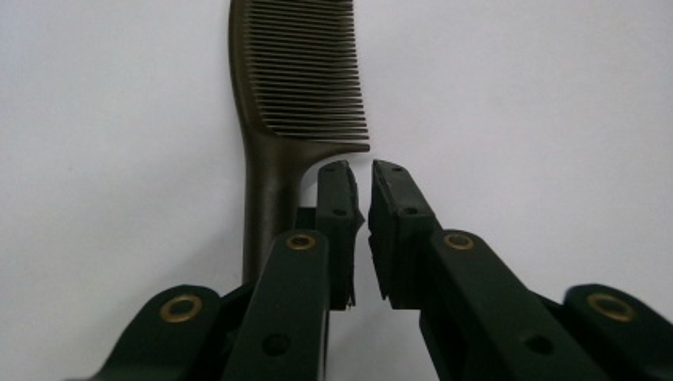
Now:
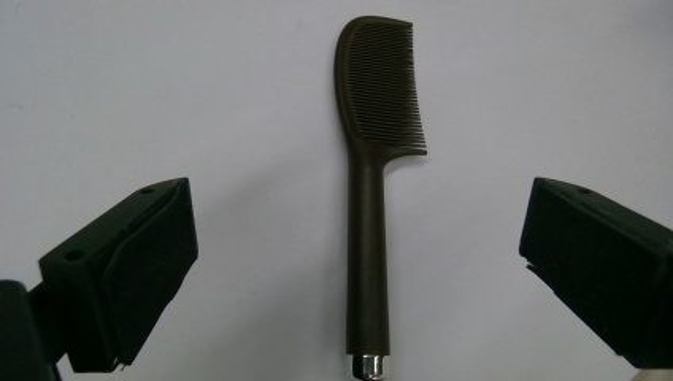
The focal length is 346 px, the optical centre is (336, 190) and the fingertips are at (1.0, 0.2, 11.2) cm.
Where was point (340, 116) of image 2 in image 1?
[237, 108]
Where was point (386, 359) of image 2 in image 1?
out of view
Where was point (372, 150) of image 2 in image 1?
[281, 152]
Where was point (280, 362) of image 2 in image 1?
out of view
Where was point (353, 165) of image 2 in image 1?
[252, 179]
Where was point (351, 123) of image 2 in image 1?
[252, 116]
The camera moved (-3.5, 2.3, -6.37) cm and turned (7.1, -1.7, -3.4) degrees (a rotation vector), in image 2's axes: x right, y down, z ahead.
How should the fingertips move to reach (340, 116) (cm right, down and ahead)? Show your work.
In image 1: (237, 108)
Lens distortion: small
Corrected for the turn = (237, 108) rotated by (-7.1, 1.7, 3.4) degrees = (254, 147)
Disparity in x = 254 - 340 = -86 px
Pixels from centre = 254 - 336 = -82 px
Depth = (focal length * move right - pixels from centre * move ahead) / disparity = (346 * (-3.5) - (-82) * (-6.37)) / (-86) = (-1211 - 522.34) / (-86) = -1733.34 / (-86) = 20.2 cm
Right of the camera = (x - centre x) * depth / focal length = (340 - 336) * 20.2 / 346 = 0.2 cm
Down from the camera = (y - centre y) * depth / focal length = (116 - 190) * 20.2 / 346 = -4.3 cm
Offset = (right, down, depth) - fingertips = (0.2, -4.3, 20.2) - (1.0, 0.2, 11.2) = (-0.8, -4.5, 9.0) cm
Would closing now pinch that exact spot? no
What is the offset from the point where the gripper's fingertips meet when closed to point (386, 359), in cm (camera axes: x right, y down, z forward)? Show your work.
In image 1: out of view, so can't triangulate
Depth: about 14.5 cm
Right of the camera = (x - centre x) * depth / focal length = (386 - 336) * 14.5 / 346 = 2.1 cm
Down from the camera = (y - centre y) * depth / focal length = (359 - 190) * 14.5 / 346 = 7.1 cm
Offset = (right, down, depth) - fingertips = (2.1, 7.1, 14.5) - (1.0, 0.2, 11.2) = (1.1, 6.9, 3.3) cm
Would closing now pinch that exact spot? no
